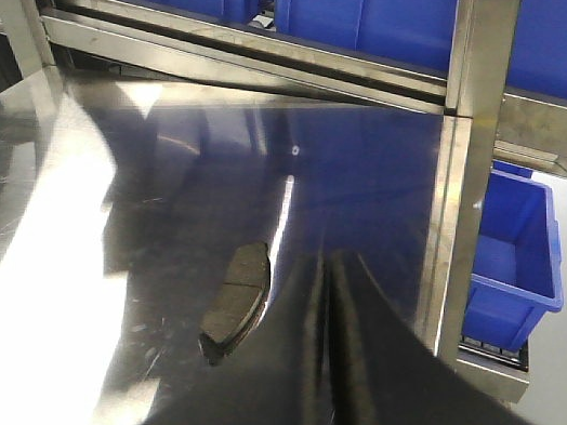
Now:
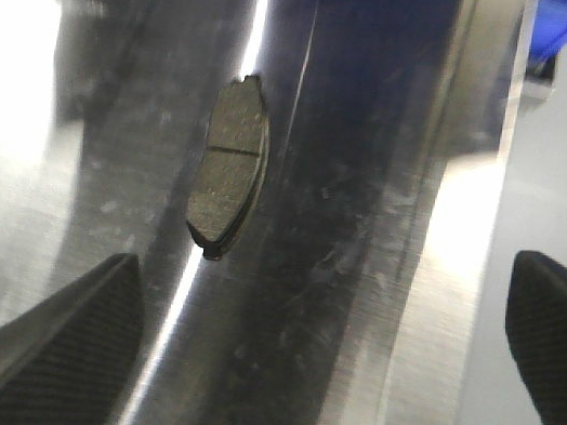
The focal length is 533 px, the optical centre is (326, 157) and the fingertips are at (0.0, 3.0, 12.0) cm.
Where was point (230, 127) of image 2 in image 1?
[242, 270]
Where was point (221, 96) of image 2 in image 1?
[238, 251]
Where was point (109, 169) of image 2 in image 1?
[144, 303]
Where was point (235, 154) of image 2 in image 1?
[243, 286]
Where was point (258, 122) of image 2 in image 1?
[263, 267]
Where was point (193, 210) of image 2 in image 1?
[207, 322]
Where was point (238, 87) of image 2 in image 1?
[251, 246]
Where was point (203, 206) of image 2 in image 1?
[215, 319]
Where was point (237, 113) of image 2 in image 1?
[248, 261]
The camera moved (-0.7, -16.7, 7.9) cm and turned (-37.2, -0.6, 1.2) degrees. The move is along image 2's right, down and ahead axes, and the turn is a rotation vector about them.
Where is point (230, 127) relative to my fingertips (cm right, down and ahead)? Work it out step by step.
In image 1: (242, 270)
Lens distortion: small
Without the rotation = (242, 270) rotated by (37.2, 0.6, -1.2) degrees = (240, -92)
Parallax in y = -92 - 127 = -219 px
Pixels from centre = -92 - 157 = -249 px
Depth = (focal length * move down - pixels from centre * move ahead) / parallax = (533 * (-16.7) - (-249) * 7.9) / (-219) = (-8901.1 - (-1967.1)) / (-219) = -6934 / (-219) = 31.7 cm
Right of the camera = (x - centre x) * depth / focal length = (230 - 326) * 31.7 / 533 = -5.7 cm
Down from the camera = (y - centre y) * depth / focal length = (127 - 157) * 31.7 / 533 = -1.8 cm
From the fingertips = (right, down, depth) - fingertips = (-5.7, -1.8, 31.7) - (0.0, 3.0, 12.0) = (-5.7, -4.8, 19.7) cm
Between the fingers? no
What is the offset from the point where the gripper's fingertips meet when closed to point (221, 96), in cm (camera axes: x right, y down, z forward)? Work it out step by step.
In image 1: (238, 251)
Lens distortion: small
Without the rotation = (238, 251) rotated by (37.2, 0.6, -1.2) degrees = (233, -115)
Parallax in y = -115 - 96 = -211 px
Pixels from centre = -115 - 157 = -272 px
Depth = (focal length * move down - pixels from centre * move ahead) / parallax = (533 * (-16.7) - (-272) * 7.9) / (-211) = (-8901.1 - (-2148.8)) / (-211) = -6752.3 / (-211) = 32.0 cm
Right of the camera = (x - centre x) * depth / focal length = (221 - 326) * 32.0 / 533 = -6.3 cm
Down from the camera = (y - centre y) * depth / focal length = (96 - 157) * 32.0 / 533 = -3.7 cm
From the fingertips = (right, down, depth) - fingertips = (-6.3, -3.7, 32.0) - (0.0, 3.0, 12.0) = (-6.3, -6.7, 20.0) cm
Between the fingers? no
